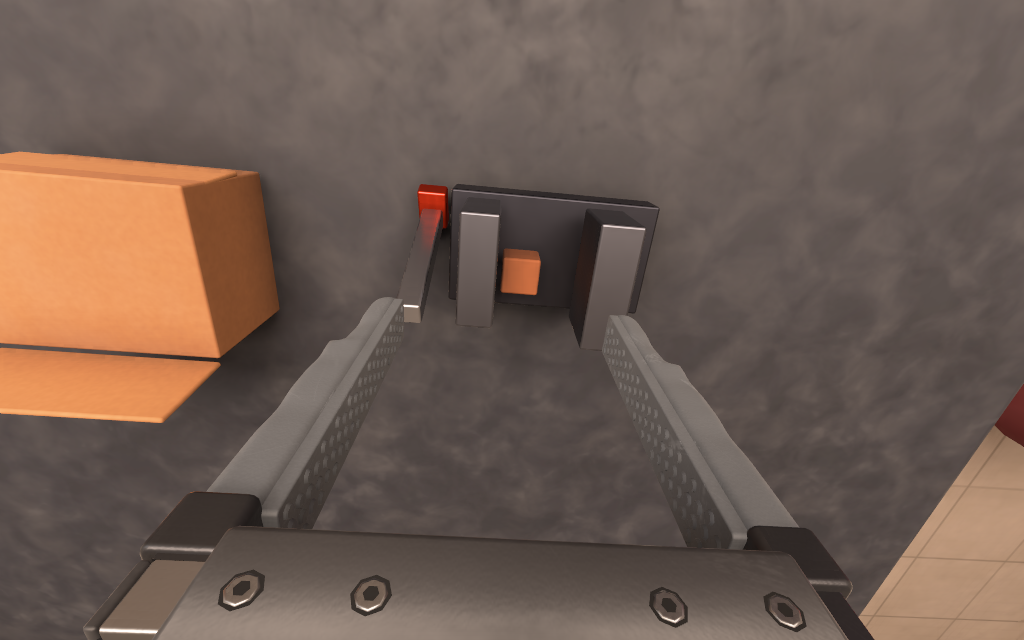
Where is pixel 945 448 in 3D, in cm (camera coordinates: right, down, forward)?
(48.2, 14.3, 46.5)

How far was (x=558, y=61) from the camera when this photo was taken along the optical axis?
12.00 inches

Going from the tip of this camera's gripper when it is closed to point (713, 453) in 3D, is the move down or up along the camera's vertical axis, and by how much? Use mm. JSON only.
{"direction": "down", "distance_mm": 28}

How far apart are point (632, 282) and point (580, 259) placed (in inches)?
2.00

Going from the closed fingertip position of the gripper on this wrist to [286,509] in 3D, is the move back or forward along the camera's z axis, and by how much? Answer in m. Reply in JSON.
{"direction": "back", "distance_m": 0.094}

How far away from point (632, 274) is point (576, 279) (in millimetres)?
57

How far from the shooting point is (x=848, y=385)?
42.8 cm

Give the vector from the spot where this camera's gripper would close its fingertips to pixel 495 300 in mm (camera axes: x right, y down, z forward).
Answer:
(-11, -19, 181)

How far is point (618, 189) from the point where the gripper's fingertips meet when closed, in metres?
0.225

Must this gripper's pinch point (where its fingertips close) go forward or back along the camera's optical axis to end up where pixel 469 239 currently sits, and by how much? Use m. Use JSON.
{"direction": "forward", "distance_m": 0.099}

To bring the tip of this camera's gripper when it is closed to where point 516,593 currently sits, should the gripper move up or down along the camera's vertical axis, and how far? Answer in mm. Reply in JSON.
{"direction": "down", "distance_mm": 32}

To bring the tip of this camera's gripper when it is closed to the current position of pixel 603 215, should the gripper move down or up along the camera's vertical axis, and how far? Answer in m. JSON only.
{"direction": "up", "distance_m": 0.071}

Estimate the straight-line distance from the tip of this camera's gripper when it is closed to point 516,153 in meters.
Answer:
0.210

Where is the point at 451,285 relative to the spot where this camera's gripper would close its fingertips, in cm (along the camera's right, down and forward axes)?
(-4.7, -3.1, 17.5)

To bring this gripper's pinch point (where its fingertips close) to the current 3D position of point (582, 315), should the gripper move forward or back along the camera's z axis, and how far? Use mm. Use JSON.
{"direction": "forward", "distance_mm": 114}

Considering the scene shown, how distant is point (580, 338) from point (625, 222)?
0.080m

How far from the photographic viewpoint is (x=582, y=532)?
0.511 m

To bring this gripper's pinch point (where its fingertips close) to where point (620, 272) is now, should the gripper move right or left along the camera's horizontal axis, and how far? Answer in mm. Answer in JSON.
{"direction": "right", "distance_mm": 70}

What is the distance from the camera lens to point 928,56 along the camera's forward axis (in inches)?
12.11

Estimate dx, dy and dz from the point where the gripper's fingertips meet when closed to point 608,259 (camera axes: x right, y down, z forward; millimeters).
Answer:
(62, -39, 89)
